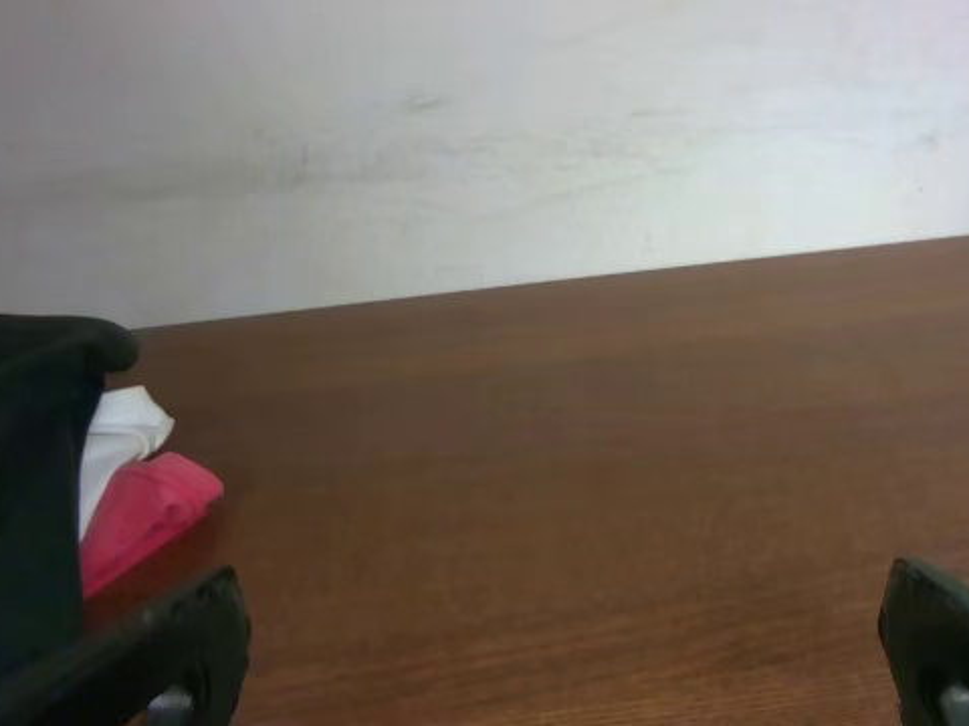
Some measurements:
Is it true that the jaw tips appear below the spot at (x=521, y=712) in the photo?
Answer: No
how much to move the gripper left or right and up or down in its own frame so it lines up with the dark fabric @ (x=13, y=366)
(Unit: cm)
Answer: Left 28.4 cm, then down 7.4 cm
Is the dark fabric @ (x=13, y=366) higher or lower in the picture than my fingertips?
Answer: Higher
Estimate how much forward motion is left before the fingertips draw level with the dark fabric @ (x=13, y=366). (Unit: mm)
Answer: 225 mm
